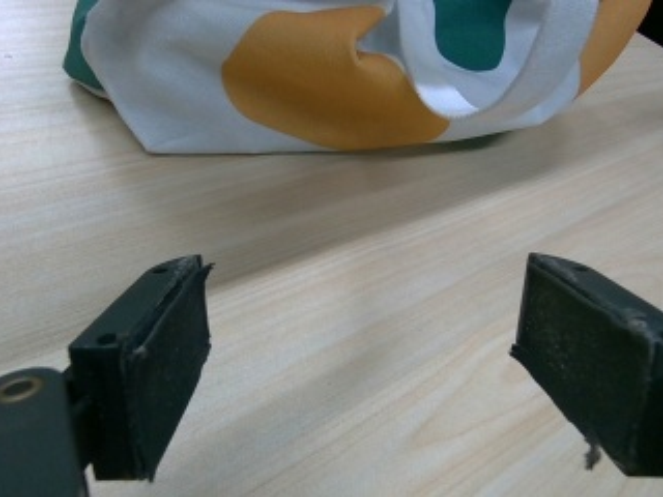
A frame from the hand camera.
**Question:** If I'm looking through this camera, how far away is the bag located at x=326, y=85?
**Answer:** 179 millimeters

**Question:** distance the bag located at x=326, y=85 and the point at x=554, y=129
**Answer:** 209 millimeters

**Question:** More than 100 millimeters between the camera and the point at x=44, y=79?
**Answer:** Yes

